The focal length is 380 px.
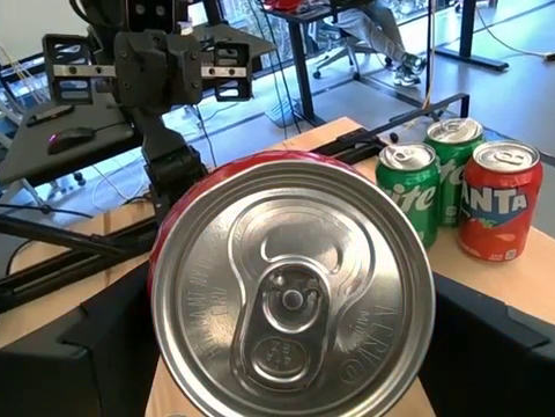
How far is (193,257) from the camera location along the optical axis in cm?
8.1

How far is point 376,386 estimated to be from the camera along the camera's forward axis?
0.263 feet

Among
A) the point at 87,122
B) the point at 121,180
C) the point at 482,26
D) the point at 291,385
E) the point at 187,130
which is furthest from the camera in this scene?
the point at 482,26

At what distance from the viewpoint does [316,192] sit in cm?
8.5

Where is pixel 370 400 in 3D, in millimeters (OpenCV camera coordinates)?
(19, 40, 79)

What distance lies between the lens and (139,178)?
2.599 meters

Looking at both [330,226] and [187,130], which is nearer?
[330,226]

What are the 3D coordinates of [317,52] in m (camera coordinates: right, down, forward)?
(0.354, -1.408, 3.417)

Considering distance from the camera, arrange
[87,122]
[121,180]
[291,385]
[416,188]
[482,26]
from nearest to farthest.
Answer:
[291,385] < [416,188] < [87,122] < [121,180] < [482,26]

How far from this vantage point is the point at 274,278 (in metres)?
0.081

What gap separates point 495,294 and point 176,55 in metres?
0.388

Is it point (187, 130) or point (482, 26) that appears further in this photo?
point (482, 26)

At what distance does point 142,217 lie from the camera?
0.724m

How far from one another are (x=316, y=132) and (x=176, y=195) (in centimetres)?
37.0

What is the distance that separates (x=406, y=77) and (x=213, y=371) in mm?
3048

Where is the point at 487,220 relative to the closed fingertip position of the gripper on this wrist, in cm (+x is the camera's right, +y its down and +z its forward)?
(20.7, -0.6, 28.0)

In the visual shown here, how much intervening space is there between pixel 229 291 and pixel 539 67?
10.813ft

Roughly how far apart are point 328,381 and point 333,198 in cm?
3.9

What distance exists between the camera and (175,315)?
0.078 meters

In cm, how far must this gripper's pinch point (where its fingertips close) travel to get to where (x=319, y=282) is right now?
2.9

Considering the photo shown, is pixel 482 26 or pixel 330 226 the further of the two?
pixel 482 26

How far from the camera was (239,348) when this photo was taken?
0.079 m

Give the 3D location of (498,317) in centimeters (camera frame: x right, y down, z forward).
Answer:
(4.1, 2.1, 7.3)

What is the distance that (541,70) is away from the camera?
2.629 meters

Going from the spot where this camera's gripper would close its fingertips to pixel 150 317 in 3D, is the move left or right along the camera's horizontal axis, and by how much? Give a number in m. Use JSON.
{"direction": "left", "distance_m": 0.032}

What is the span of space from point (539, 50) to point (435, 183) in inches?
126.37

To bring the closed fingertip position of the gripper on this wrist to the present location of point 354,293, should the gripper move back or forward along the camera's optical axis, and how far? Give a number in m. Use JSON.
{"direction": "back", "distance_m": 0.027}
